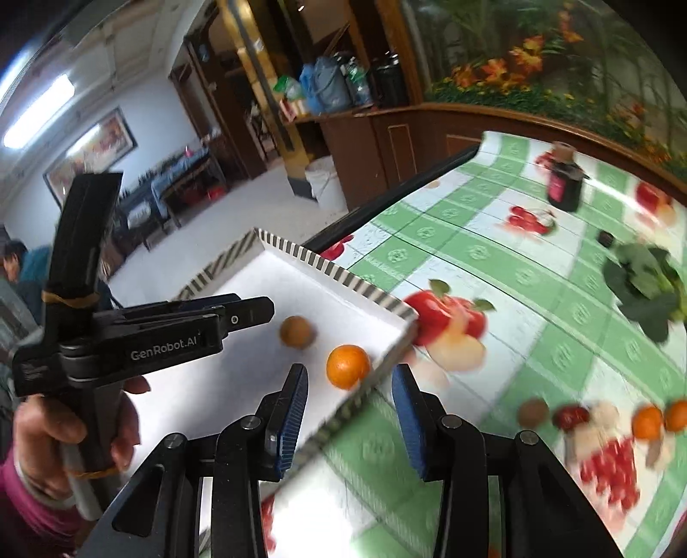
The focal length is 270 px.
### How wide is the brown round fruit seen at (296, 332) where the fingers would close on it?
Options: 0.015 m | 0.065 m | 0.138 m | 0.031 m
0.031 m

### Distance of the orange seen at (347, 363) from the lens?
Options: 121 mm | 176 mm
176 mm

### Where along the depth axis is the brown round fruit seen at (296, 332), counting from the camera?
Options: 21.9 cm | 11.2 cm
21.9 cm

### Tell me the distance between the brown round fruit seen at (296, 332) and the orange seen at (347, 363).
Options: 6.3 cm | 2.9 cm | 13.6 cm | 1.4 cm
6.3 cm

